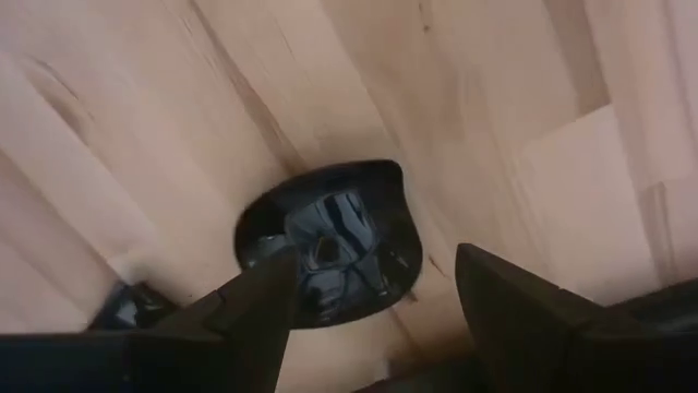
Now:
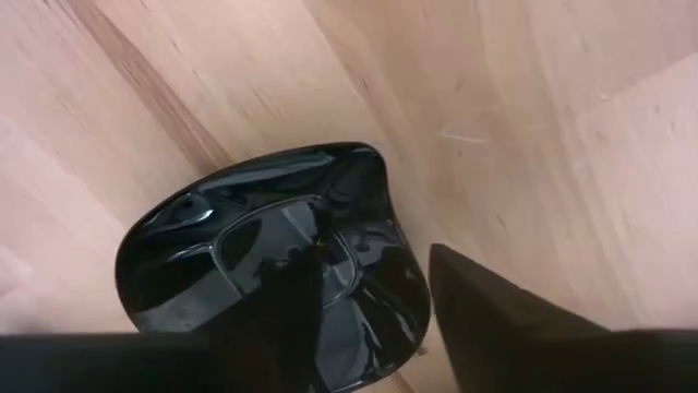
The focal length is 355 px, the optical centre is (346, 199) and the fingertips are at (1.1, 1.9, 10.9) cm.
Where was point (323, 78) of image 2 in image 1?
[365, 118]
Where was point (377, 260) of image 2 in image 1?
[391, 230]
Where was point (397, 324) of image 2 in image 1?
[400, 266]
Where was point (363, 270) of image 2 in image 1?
[382, 236]
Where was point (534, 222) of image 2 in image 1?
[489, 215]
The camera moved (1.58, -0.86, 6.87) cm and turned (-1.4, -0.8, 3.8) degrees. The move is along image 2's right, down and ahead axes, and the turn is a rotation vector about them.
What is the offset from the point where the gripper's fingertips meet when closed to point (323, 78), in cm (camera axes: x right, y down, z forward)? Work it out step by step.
In image 1: (365, 118)
Lens distortion: small
Without the rotation = (365, 118) rotated by (1.4, 0.8, -3.8) degrees = (364, 108)
Disparity in x = 364 − 323 = 41 px
Pixels from centre = 364 − 346 = 18 px
Depth = (focal length × move right − pixels from centre × move ahead) / disparity = (355 × 1.58 − 18 × 6.87) / 41 = (560.9 − 123.66) / 41 = 437.24 / 41 = 10.7 cm
Right of the camera = (x − centre x) × depth / focal length = (323 − 346) × 10.7 / 355 = -0.7 cm
Down from the camera = (y − centre y) × depth / focal length = (78 − 199) × 10.7 / 355 = -3.6 cm
From the fingertips = (right, down, depth) − fingertips = (-0.7, -3.6, 10.7) − (1.1, 1.9, 10.9) = (-1.8, -5.5, -0.2) cm
Between the fingers? no
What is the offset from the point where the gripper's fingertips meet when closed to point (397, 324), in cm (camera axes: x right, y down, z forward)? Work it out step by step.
In image 1: (400, 266)
Lens distortion: small
Without the rotation = (400, 266) rotated by (1.4, 0.8, -3.8) degrees = (409, 253)
Disparity in y = 253 − 324 = -71 px
Pixels from centre = 253 − 199 = 54 px
Depth = (focal length × move down − pixels from centre × move ahead) / disparity = (355 × (-0.86) − 54 × 6.87) / (-71) = (-305.3 − 370.98) / (-71) = -676.28 / (-71) = 9.5 cm
Right of the camera = (x − centre x) × depth / focal length = (397 − 346) × 9.5 / 355 = 1.4 cm
Down from the camera = (y − centre y) × depth / focal length = (324 − 199) × 9.5 / 355 = 3.3 cm
From the fingertips = (right, down, depth) − fingertips = (1.4, 3.3, 9.5) − (1.1, 1.9, 10.9) = (0.3, 1.4, -1.4) cm
Between the fingers? yes
